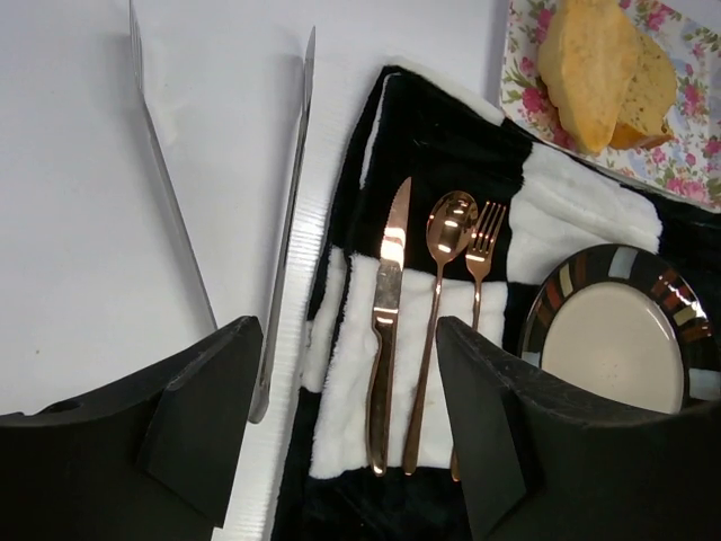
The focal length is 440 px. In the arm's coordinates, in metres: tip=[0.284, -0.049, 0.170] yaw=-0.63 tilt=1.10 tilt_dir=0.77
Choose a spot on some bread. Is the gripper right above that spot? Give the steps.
Bread: at (589, 50)
Going straight down, the gripper lands at: (279, 341)
Offset right in the picture ≈ 0.249 m
Offset up in the picture ≈ 0.247 m
Picture right, in the arm's axes = (cos(yaw), sin(yaw)) = (cos(-0.63), sin(-0.63)) = (0.808, -0.589)
Picture up, in the arm's axes = (-sin(yaw), cos(yaw)) = (0.589, 0.808)
Move = offset right × picture right + offset up × picture up = 0.249 × (0.808, -0.589) + 0.247 × (0.589, 0.808) = (0.347, 0.053) m
Target = tip + move = (0.284, -0.049) + (0.347, 0.053) = (0.631, 0.004) m
Length of the move = √(0.347² + 0.053²) = 0.351 m
Lined up (within 0.02 m)? 0.351 ≥ 0.02, so no
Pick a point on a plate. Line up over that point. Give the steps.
Plate: at (616, 326)
Going straight down, the gripper lands at: (279, 341)
Offset right in the picture ≈ 0.291 m
Offset up in the picture ≈ 0.015 m
Picture right, in the arm's axes = (cos(yaw), sin(yaw)) = (cos(-0.63), sin(-0.63)) = (0.808, -0.589)
Picture up, in the arm's axes = (-sin(yaw), cos(yaw)) = (0.589, 0.808)
Move = offset right × picture right + offset up × picture up = 0.291 × (0.808, -0.589) + 0.015 × (0.589, 0.808) = (0.244, -0.159) m
Target = tip + move = (0.284, -0.049) + (0.244, -0.159) = (0.528, -0.208) m
Length of the move = √(0.244² + (-0.159)²) = 0.291 m
Lined up before the move (within 0.02 m)? 0.291 ≥ 0.02, so no
